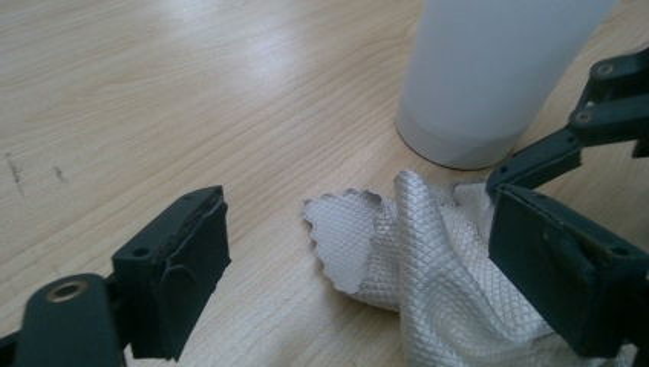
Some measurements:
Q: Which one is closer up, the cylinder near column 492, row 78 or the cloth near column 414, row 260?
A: The cloth.
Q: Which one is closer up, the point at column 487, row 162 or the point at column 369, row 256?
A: The point at column 369, row 256.
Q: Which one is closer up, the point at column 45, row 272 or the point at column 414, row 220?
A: The point at column 414, row 220.
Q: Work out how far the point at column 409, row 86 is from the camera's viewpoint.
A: ~20.7 cm.
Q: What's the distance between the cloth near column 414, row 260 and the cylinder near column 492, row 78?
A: ~10.4 cm.
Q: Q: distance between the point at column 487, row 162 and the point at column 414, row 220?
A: ~11.9 cm.
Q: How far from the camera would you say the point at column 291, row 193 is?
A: ~20.1 cm.
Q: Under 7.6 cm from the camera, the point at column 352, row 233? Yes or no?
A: No.
